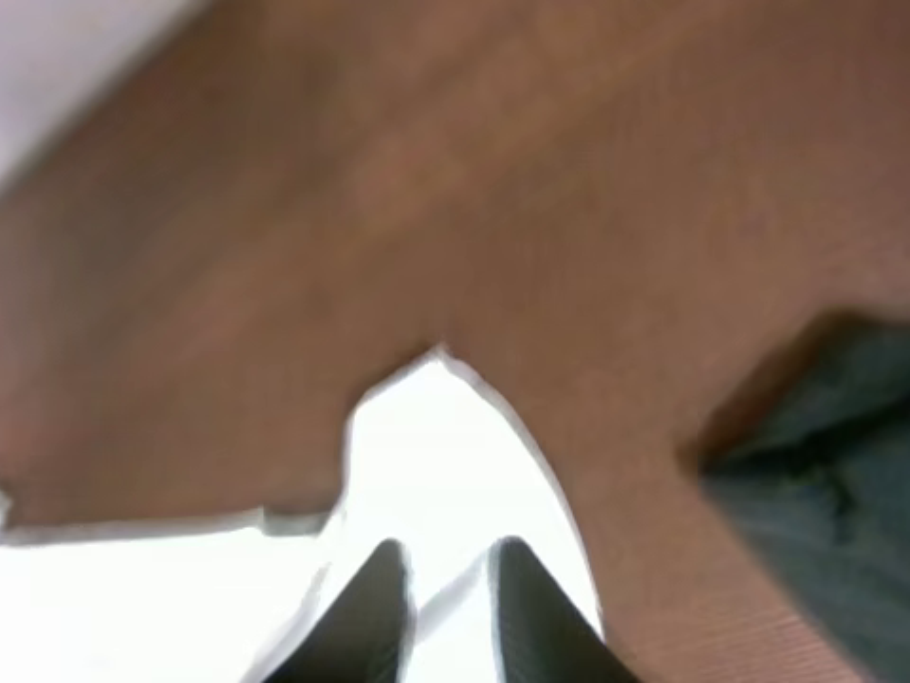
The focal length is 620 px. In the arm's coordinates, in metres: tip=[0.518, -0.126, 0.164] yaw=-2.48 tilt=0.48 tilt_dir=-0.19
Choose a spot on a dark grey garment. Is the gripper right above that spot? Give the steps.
Dark grey garment: pixel (886, 490)
Where the gripper would land: (586, 396)
Error right in the picture ≈ 0.104 m
Error up in the picture ≈ -0.024 m
Picture right, in the arm's axes = (cos(yaw), sin(yaw)) = (cos(-2.48), sin(-2.48)) = (-0.789, -0.614)
Picture up, in the arm's axes = (-sin(yaw), cos(yaw)) = (0.614, -0.789)
Move = error right × picture right + error up × picture up = 0.104 × (-0.789, -0.614) + (-0.024) × (0.614, -0.789) = (-0.097, -0.045) m
Target = tip + move = (0.518, -0.126) + (-0.097, -0.045) = (0.421, -0.171) m
Distance to move = √((-0.097)² + (-0.045)²) = 0.107 m
Lined up (within 0.02 m)? 0.107 ≥ 0.02, so no
